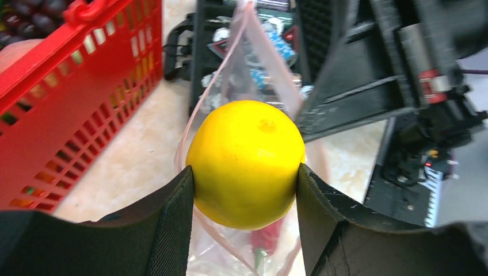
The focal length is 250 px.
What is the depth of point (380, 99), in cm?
17.1
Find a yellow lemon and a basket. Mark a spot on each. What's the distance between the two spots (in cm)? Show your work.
Yellow lemon: at (246, 155), depth ≈ 12.4 cm
Basket: at (85, 77), depth ≈ 26.0 cm
Difference in the image plane ≈ 18.5 cm
Depth difference = 26.0 - 12.4 = 13.6 cm
Total distance = sqrt(difference in the image plane^2 + depth difference^2) = sqrt(18.5^2 + 13.6^2) = 23.0 cm
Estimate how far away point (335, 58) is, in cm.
16.8
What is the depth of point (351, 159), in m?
0.47
